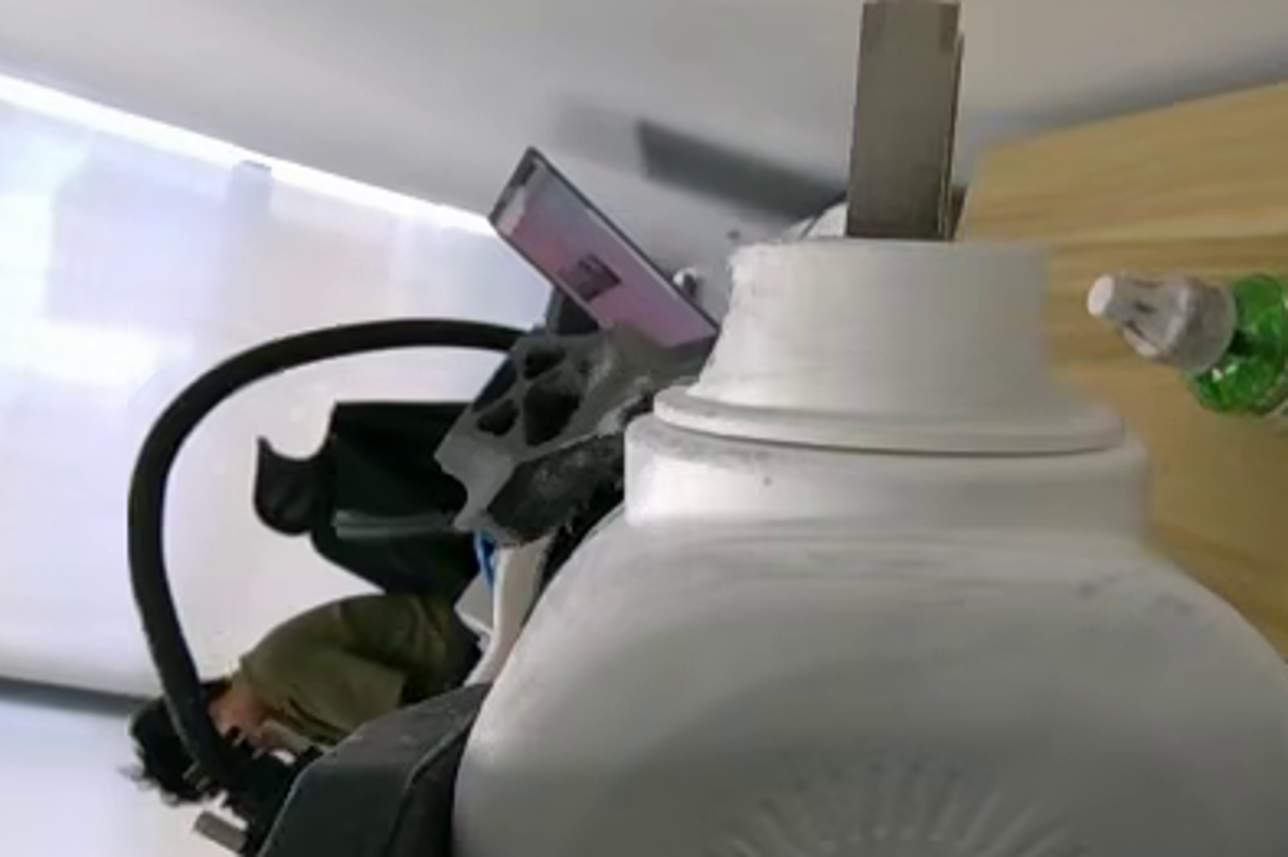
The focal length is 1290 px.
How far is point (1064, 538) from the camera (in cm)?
7.9
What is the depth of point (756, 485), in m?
0.08
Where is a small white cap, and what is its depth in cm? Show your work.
Pixel: (1171, 318)
Endpoints: (1116, 323), (1234, 323)
Apparent size = 1234 - 1116 = 118 px
Actual size ~ 3.7 cm
Depth = focal length * actual size / apparent size = 1290 * 3.7 / 118 = 40.4 cm
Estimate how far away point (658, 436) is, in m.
0.09
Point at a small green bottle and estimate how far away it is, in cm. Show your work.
Pixel: (1260, 348)
Endpoints: (1192, 386), (1240, 278)
Apparent size = sqrt((1240 - 1192)**2 + (386 - 278)**2) = 118 px
Actual size ~ 3.6 cm
Depth = focal length * actual size / apparent size = 1290 * 3.6 / 118 = 39.4 cm
